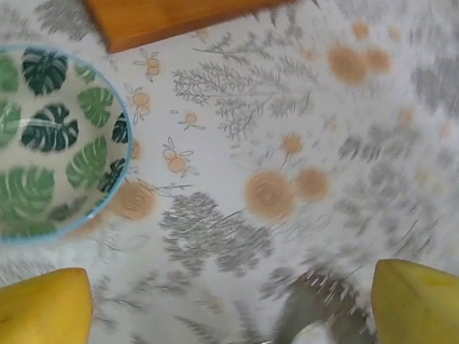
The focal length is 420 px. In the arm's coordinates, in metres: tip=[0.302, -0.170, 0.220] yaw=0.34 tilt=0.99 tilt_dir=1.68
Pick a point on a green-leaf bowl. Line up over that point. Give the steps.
Green-leaf bowl: pixel (16, 142)
Spot straight below the gripper: (127, 333)
Offset right in the image ~ -0.086 m
Offset up in the image ~ 0.115 m
Image right, in the arm's axes = (cos(yaw), sin(yaw)) = (cos(0.34), sin(0.34)) = (0.943, 0.333)
Image up, in the arm's axes = (-sin(yaw), cos(yaw)) = (-0.333, 0.943)
Move = offset right * image right + offset up * image up = -0.086 * (0.943, 0.333) + 0.115 * (-0.333, 0.943) = (-0.119, 0.080) m
New position = tip + move = (0.302, -0.170) + (-0.119, 0.080) = (0.183, -0.090) m
Distance to move = sqrt((-0.119)**2 + 0.080**2) = 0.143 m
Lined up already (within 0.02 m)? 0.143 >= 0.02, so no
